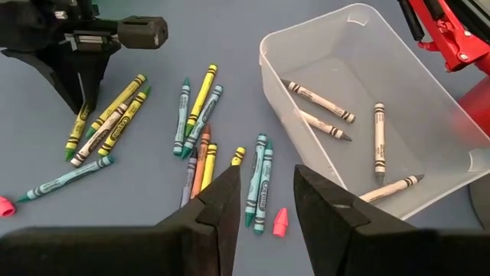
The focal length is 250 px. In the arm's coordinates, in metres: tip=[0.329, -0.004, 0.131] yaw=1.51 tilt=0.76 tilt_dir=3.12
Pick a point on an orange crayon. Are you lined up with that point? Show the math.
Orange crayon: at (207, 135)
Spot straight below the gripper: (260, 212)
Gap right in the picture: about -0.054 m
Gap up in the picture: about 0.076 m
Picture right, in the arm's axes = (cos(yaw), sin(yaw)) = (cos(1.51), sin(1.51)) = (0.061, 0.998)
Picture up, in the arm's axes = (-sin(yaw), cos(yaw)) = (-0.998, 0.061)
Move = gap right * picture right + gap up * picture up = -0.054 * (0.061, 0.998) + 0.076 * (-0.998, 0.061) = (-0.079, -0.049) m
Goal = tip + move = (0.329, -0.004) + (-0.079, -0.049) = (0.250, -0.053) m
Length of the move = sqrt((-0.079)^2 + (-0.049)^2) = 0.093 m
Lined up (within 0.02 m)? 0.093 >= 0.02, so no
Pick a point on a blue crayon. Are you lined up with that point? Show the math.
Blue crayon: at (75, 175)
Spot straight below the gripper: (260, 212)
Gap right in the picture: about -0.178 m
Gap up in the picture: about 0.032 m
Picture right, in the arm's axes = (cos(yaw), sin(yaw)) = (cos(1.51), sin(1.51)) = (0.061, 0.998)
Picture up, in the arm's axes = (-sin(yaw), cos(yaw)) = (-0.998, 0.061)
Move = gap right * picture right + gap up * picture up = -0.178 * (0.061, 0.998) + 0.032 * (-0.998, 0.061) = (-0.043, -0.176) m
Goal = tip + move = (0.329, -0.004) + (-0.043, -0.176) = (0.286, -0.180) m
Length of the move = sqrt((-0.043)^2 + (-0.176)^2) = 0.181 m
Lined up (within 0.02 m)? 0.181 >= 0.02, so no
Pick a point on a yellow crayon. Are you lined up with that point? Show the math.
Yellow crayon: at (213, 68)
Spot straight below the gripper: (260, 212)
Gap right in the picture: about -0.052 m
Gap up in the picture: about 0.158 m
Picture right, in the arm's axes = (cos(yaw), sin(yaw)) = (cos(1.51), sin(1.51)) = (0.061, 0.998)
Picture up, in the arm's axes = (-sin(yaw), cos(yaw)) = (-0.998, 0.061)
Move = gap right * picture right + gap up * picture up = -0.052 * (0.061, 0.998) + 0.158 * (-0.998, 0.061) = (-0.161, -0.042) m
Goal = tip + move = (0.329, -0.004) + (-0.161, -0.042) = (0.168, -0.046) m
Length of the move = sqrt((-0.161)^2 + (-0.042)^2) = 0.166 m
Lined up (within 0.02 m)? 0.166 >= 0.02, so no
